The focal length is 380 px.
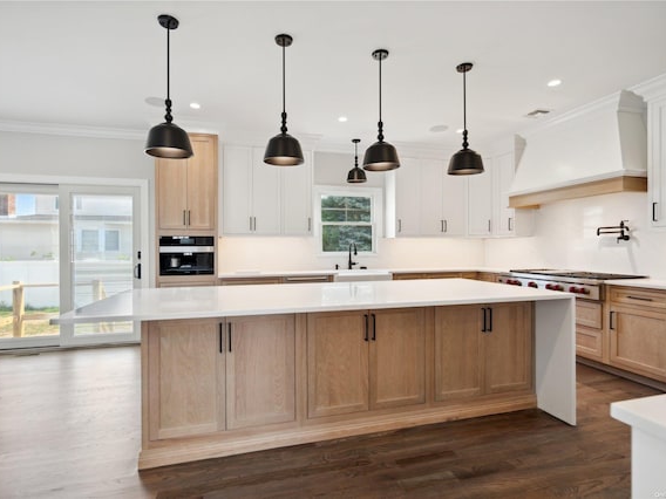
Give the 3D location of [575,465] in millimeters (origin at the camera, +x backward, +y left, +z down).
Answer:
(-2186, -1347, 1206)

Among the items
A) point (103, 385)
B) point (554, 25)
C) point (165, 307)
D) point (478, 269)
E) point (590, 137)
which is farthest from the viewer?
point (478, 269)

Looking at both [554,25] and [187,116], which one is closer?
[554,25]

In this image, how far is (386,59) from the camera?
2961 millimetres

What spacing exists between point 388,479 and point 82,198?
455 centimetres

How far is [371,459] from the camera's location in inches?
87.5

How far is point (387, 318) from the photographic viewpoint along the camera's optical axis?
2.61m

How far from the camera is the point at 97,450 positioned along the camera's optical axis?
2280 mm

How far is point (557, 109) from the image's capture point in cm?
415

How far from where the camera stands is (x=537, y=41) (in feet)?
9.07

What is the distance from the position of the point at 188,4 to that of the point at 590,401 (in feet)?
13.2

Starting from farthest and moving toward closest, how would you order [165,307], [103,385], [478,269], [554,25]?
[478,269]
[103,385]
[554,25]
[165,307]

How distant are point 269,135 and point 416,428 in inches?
147

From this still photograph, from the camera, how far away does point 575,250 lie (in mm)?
4743

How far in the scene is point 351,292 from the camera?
286cm

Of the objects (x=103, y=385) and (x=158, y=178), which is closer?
(x=103, y=385)

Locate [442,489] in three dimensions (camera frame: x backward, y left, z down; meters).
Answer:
(-1.97, -0.55, 1.22)

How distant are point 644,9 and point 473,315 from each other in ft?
7.22

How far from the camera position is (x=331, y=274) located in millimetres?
4959

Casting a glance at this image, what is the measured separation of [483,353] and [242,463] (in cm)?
181

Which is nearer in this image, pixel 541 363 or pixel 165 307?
pixel 165 307

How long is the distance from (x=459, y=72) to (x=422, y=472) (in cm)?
295

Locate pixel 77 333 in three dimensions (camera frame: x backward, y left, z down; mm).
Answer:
(-4595, 3116, 1023)
